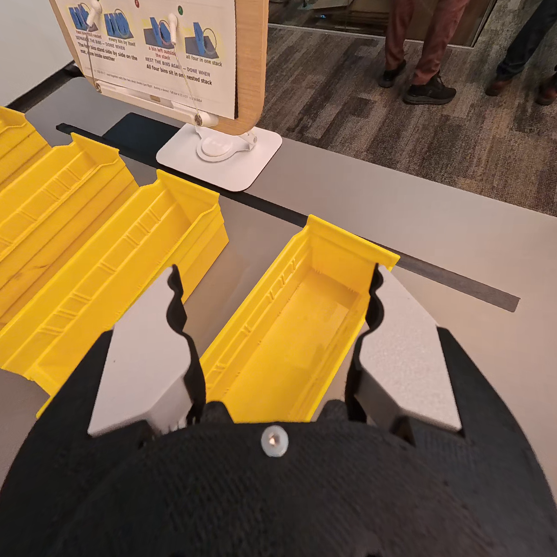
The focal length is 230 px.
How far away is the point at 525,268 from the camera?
32.2 centimetres

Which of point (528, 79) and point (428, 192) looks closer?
point (428, 192)

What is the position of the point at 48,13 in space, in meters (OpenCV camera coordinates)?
(-1.919, -2.207, 1.946)

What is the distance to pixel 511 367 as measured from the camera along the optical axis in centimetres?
27.6

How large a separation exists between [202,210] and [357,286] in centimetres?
24.3

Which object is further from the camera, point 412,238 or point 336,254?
point 412,238

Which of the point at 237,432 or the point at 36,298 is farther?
the point at 36,298

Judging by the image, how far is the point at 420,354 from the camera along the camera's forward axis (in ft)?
0.24

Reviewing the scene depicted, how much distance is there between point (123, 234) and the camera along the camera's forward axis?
30.9cm

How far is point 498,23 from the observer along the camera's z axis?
6.027ft

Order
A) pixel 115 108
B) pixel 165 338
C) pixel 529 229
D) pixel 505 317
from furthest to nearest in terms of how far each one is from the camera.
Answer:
pixel 115 108
pixel 529 229
pixel 505 317
pixel 165 338

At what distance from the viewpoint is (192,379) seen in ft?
0.23

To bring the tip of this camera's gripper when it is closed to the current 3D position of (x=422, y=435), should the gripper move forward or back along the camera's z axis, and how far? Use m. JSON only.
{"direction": "back", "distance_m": 0.098}

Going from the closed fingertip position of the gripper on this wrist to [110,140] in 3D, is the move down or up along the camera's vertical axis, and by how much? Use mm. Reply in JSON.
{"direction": "up", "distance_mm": 293}

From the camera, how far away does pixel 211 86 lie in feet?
0.89

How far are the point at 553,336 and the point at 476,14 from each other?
98.03 inches

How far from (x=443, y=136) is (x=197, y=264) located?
1.75 meters

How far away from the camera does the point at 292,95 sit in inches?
67.92

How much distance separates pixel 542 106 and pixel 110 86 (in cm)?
227.8

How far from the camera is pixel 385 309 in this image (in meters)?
0.09

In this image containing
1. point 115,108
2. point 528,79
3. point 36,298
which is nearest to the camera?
point 36,298

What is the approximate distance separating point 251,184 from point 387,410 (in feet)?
1.41

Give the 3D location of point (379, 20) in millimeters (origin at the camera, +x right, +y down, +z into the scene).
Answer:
(822, -2091, 1894)

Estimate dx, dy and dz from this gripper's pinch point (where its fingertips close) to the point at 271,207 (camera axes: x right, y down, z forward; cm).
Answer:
(-1.0, -11.0, 25.1)

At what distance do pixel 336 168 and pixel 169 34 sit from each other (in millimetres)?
290

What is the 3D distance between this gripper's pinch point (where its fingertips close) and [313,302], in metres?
0.19

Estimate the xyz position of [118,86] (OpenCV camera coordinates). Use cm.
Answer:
(-22.9, -27.6, 33.5)
